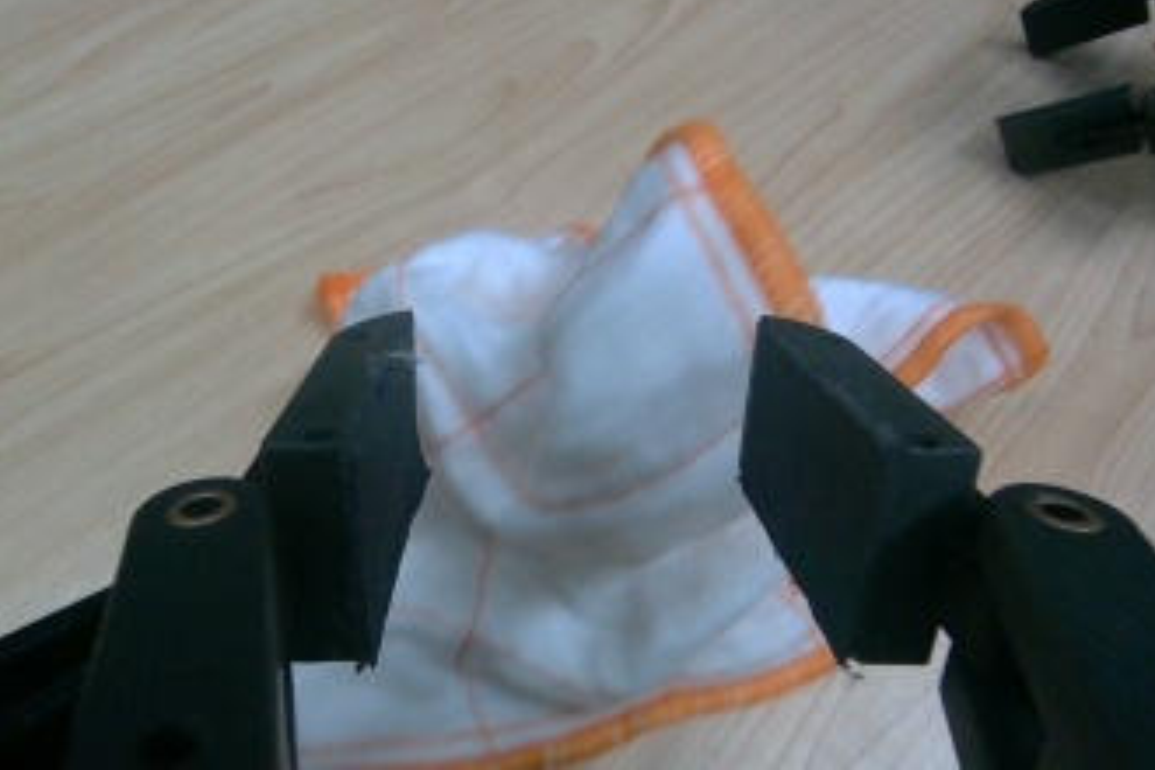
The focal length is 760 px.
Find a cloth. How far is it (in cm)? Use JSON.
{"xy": [600, 610], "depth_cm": 17.2}
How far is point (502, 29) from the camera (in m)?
0.32
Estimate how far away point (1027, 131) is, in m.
0.27
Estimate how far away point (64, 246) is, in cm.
24.8
